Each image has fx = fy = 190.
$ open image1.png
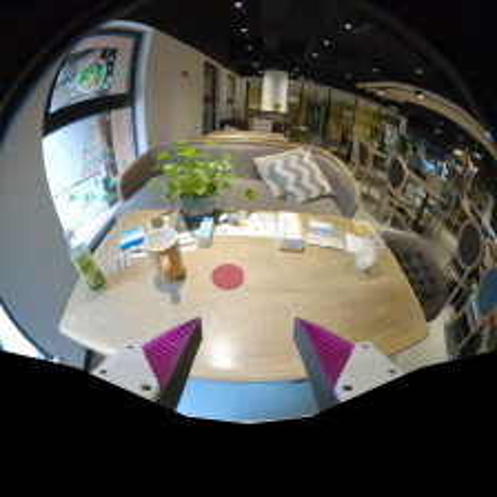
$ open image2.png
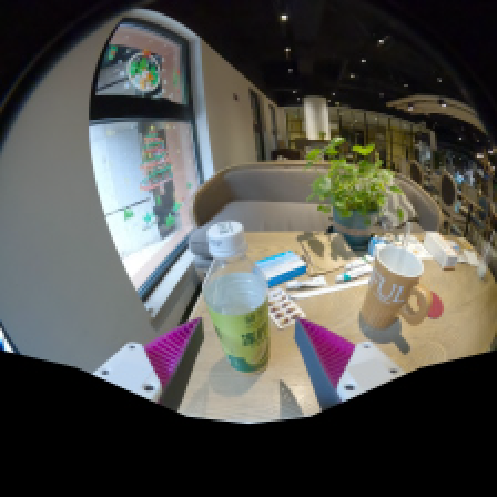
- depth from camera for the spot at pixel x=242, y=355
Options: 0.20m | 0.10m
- 0.20m
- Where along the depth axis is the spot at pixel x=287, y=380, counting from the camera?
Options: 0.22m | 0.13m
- 0.22m
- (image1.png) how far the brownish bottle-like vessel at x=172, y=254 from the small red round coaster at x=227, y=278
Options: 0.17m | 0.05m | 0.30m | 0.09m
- 0.17m
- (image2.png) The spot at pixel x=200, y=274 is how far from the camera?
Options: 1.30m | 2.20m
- 1.30m
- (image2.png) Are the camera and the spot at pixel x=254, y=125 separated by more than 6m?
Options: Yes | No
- No
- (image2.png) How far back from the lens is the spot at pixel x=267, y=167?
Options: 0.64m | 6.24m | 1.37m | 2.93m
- 1.37m
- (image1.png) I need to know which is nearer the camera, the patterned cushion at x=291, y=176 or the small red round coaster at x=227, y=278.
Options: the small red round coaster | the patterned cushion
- the small red round coaster
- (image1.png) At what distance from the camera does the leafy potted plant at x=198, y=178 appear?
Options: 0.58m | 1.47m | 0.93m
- 0.58m
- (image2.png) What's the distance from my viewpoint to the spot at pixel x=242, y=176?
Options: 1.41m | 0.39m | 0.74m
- 1.41m
